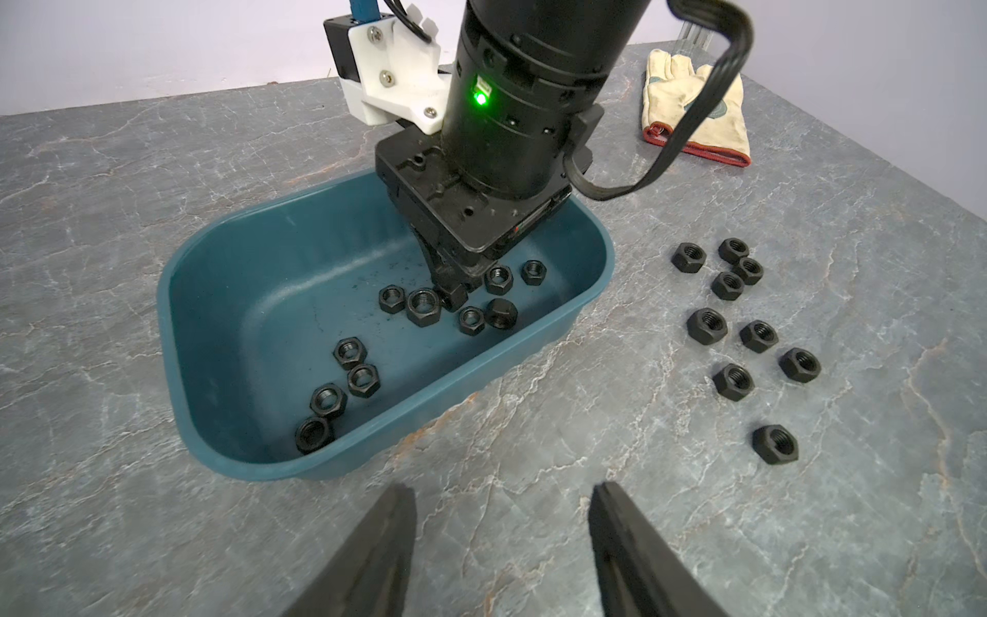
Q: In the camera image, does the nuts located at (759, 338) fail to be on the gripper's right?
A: no
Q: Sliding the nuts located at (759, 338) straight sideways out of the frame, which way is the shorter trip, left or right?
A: right
